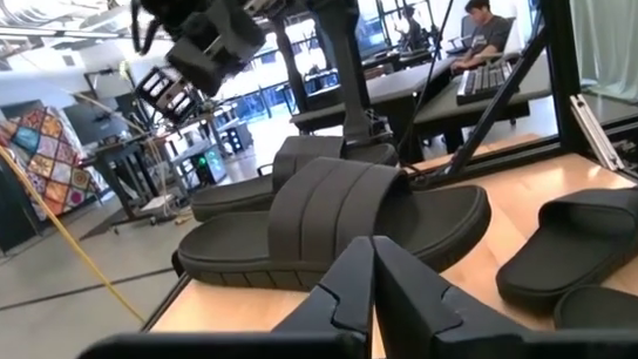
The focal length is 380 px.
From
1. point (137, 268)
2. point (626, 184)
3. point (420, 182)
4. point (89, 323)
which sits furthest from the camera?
point (137, 268)

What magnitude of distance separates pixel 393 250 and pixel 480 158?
2.393 feet

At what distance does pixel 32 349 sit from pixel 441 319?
10.692 ft

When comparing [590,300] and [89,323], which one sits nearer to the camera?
[590,300]

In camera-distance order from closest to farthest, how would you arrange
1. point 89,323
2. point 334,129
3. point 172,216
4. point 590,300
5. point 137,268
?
1. point 590,300
2. point 334,129
3. point 89,323
4. point 137,268
5. point 172,216

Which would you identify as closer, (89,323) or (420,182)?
(420,182)

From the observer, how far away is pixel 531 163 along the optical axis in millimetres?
701

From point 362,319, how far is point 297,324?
11 millimetres

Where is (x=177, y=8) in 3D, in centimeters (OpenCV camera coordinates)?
(-13.8, -16.7, 37.5)

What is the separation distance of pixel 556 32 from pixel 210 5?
57.0cm

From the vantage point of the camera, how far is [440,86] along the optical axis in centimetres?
124.1

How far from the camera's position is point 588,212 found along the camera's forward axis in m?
0.44

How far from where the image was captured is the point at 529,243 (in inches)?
17.24

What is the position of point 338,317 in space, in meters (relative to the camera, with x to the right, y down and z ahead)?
(0.003, 0.022, 0.061)

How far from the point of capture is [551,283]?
35.9 cm

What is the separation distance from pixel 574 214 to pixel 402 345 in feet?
1.54

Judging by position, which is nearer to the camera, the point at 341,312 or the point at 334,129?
the point at 341,312

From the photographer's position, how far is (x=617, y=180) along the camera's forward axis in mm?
550

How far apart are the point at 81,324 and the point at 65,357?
13.46 inches

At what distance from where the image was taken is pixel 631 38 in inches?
120.95

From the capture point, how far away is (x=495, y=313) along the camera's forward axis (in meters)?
0.06

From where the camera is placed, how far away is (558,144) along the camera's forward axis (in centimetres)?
69.6

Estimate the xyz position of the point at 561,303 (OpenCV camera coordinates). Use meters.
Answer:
(0.215, 0.110, 0.326)
